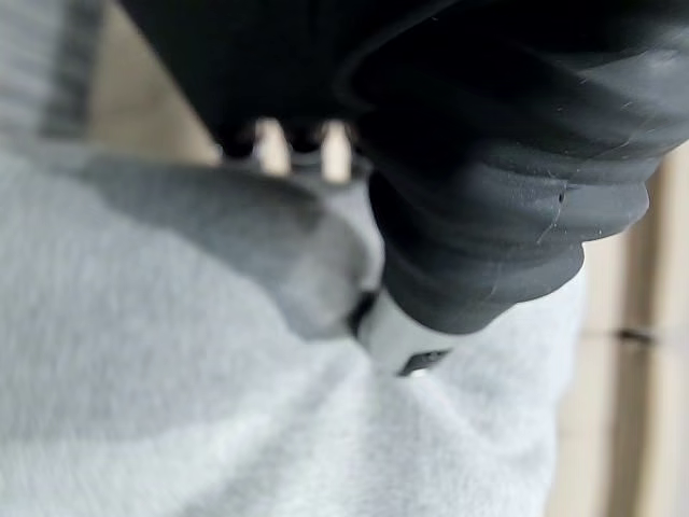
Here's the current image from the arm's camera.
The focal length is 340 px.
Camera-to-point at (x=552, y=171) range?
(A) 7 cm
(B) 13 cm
A
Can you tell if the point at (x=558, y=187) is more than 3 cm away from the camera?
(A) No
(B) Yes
B
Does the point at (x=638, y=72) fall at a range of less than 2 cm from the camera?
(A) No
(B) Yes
A
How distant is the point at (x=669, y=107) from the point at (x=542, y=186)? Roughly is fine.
3 cm
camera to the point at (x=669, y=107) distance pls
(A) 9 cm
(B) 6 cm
B
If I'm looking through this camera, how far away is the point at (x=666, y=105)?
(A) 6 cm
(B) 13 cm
A
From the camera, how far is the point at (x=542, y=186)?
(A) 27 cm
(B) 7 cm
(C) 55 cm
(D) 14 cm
B
